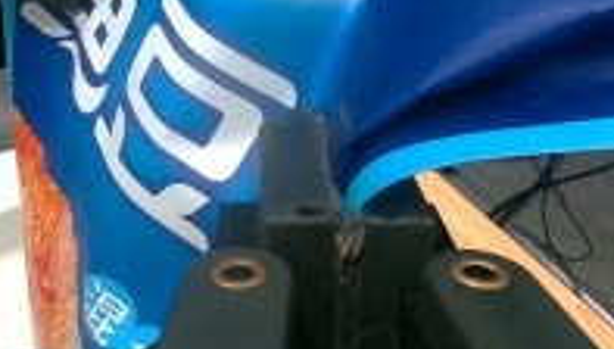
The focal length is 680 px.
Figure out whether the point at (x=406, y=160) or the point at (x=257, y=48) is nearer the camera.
the point at (x=406, y=160)
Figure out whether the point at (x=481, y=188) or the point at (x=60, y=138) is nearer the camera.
the point at (x=60, y=138)
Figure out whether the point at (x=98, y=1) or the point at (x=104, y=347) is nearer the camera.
the point at (x=98, y=1)
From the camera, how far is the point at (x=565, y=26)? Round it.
~8 cm
